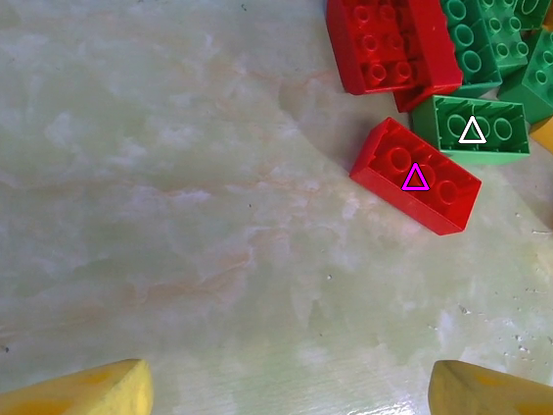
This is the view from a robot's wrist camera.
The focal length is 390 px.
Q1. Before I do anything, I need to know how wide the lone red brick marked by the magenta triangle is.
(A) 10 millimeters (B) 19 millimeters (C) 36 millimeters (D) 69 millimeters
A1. C

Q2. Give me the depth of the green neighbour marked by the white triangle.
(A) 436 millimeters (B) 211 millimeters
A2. B

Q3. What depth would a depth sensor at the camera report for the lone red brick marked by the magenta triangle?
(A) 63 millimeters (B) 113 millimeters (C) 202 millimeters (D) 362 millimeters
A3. C

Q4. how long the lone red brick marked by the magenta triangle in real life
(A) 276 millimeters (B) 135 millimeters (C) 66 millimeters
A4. C

